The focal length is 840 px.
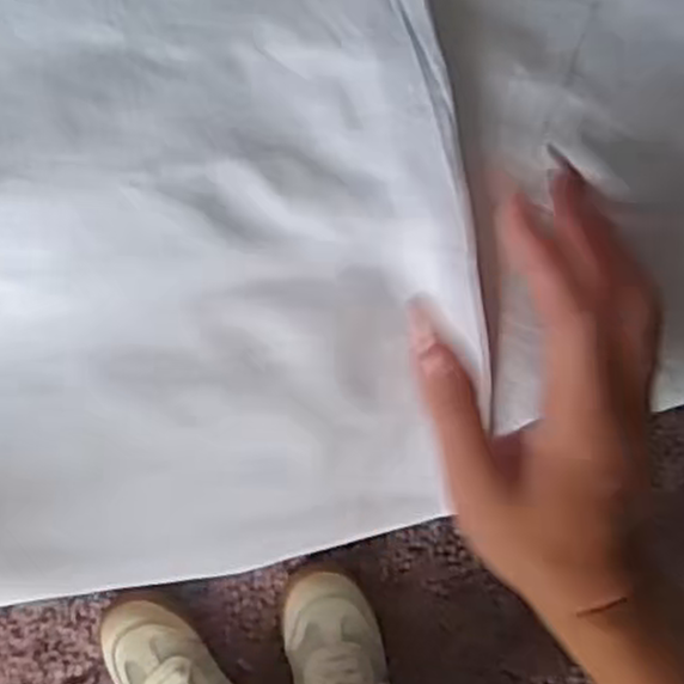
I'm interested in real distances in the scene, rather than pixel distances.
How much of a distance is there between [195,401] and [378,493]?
0.313ft

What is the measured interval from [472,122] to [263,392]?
130 millimetres

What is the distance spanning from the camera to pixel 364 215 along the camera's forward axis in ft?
1.038

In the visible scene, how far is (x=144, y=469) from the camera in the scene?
33.9cm

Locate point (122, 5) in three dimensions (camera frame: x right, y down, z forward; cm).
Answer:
(-7.8, -12.0, 27.9)

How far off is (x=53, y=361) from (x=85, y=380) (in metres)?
0.015

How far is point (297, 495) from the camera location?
0.361 meters

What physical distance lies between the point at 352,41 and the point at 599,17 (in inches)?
4.03

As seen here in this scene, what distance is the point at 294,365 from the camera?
1.098 feet

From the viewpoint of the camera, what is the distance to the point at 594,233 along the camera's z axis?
309 millimetres

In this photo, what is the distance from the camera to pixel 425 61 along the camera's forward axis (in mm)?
295

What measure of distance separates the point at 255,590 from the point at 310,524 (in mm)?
530

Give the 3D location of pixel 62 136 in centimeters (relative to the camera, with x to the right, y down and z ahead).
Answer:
(-9.7, -7.1, 27.6)

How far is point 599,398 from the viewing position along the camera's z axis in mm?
300

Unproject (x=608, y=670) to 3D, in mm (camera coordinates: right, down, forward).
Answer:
(80, 102, 316)

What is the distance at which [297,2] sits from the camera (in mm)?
286

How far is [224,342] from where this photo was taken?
0.324 meters
